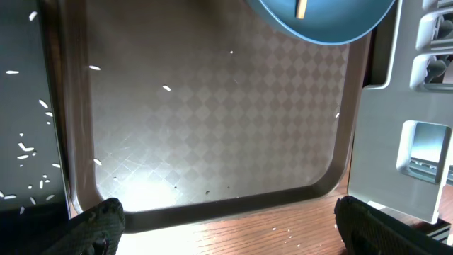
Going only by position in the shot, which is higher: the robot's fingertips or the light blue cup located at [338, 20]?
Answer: The light blue cup located at [338, 20].
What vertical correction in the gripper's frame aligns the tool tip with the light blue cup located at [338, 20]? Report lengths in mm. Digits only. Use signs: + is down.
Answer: -68
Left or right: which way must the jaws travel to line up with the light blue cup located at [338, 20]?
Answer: right
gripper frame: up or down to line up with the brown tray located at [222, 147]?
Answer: down
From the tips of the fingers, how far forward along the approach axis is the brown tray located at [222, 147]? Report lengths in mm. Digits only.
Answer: 128
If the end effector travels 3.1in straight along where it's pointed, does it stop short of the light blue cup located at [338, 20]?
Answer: Yes.
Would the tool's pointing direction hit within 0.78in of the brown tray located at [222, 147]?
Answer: No.
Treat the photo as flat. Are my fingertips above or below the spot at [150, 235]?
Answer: Above.
